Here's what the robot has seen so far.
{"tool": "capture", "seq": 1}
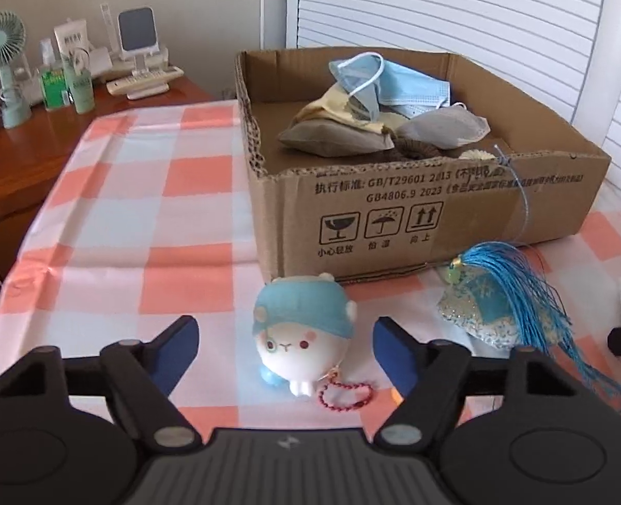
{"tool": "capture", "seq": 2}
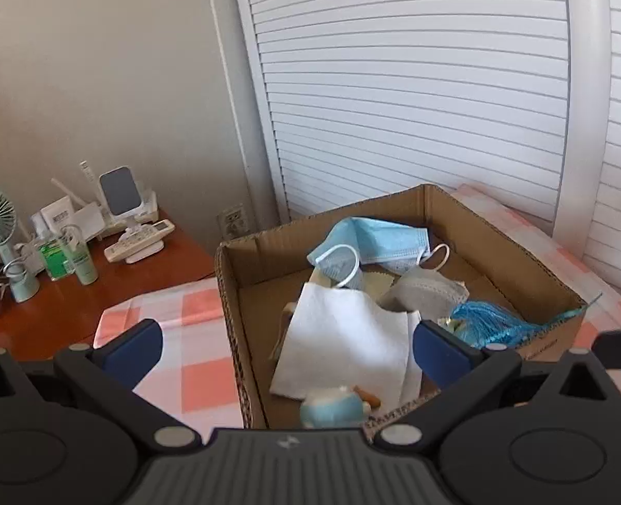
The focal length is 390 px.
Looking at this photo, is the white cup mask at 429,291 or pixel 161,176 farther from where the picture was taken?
Pixel 161,176.
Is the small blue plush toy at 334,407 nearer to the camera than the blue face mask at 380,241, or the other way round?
The small blue plush toy.
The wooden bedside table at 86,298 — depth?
55.2 cm.
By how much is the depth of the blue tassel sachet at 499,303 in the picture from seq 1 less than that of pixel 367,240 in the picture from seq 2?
22.3 cm.
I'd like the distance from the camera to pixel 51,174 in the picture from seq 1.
41.7 cm.
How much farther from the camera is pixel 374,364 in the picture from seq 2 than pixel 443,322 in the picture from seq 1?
7.7 cm.
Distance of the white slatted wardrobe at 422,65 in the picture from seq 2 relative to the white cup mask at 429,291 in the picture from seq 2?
38.1 cm.
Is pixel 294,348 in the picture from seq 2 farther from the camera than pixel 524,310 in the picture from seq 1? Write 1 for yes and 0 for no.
1
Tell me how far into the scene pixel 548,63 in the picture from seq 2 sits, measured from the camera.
36.4 cm.
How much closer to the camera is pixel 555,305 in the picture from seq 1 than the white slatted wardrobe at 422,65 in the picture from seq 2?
33.6 cm.
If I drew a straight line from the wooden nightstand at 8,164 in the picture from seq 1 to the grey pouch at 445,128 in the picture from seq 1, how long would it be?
55.0 cm.
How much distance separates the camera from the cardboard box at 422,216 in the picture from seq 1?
19.9 cm.
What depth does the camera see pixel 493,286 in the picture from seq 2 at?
35.0 cm.
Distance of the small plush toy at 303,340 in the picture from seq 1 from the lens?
15.5 cm.
